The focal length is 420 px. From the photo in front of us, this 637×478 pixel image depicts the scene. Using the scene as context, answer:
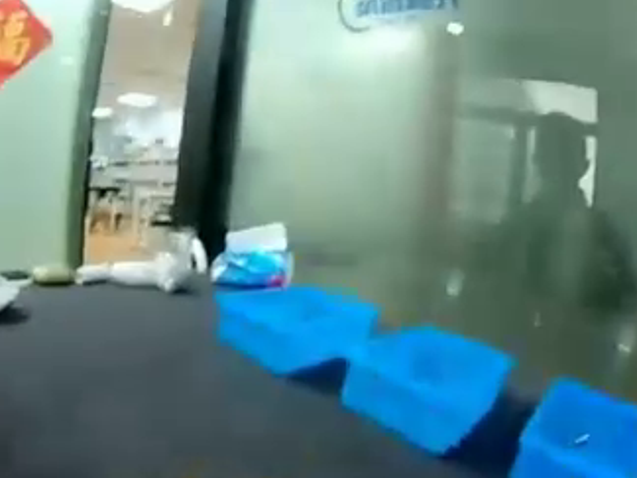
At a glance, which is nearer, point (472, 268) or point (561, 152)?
point (561, 152)

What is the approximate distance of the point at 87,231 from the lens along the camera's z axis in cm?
165.0

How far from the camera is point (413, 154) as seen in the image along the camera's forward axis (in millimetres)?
628

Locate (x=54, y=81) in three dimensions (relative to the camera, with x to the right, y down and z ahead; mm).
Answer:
(-1035, -698, 1385)

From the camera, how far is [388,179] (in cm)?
65.9

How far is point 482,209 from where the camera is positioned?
1.830ft

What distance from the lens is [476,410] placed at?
1.005 feet

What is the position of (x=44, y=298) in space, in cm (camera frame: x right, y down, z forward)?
(-37.0, 7.4, 47.5)

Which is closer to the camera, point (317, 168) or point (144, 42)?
point (317, 168)

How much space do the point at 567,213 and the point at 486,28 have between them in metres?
0.28

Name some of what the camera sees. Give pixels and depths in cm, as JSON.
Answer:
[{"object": "blue bins", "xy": [295, 329], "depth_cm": 38.9}]

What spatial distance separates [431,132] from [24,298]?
0.63 meters

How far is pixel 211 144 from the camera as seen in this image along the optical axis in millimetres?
887

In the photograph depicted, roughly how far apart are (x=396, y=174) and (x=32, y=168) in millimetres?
1472

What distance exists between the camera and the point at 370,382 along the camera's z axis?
1.089 ft

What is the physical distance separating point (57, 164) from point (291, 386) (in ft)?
5.16

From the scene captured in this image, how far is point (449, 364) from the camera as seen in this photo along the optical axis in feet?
1.42

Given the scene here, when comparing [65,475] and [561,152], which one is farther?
[561,152]
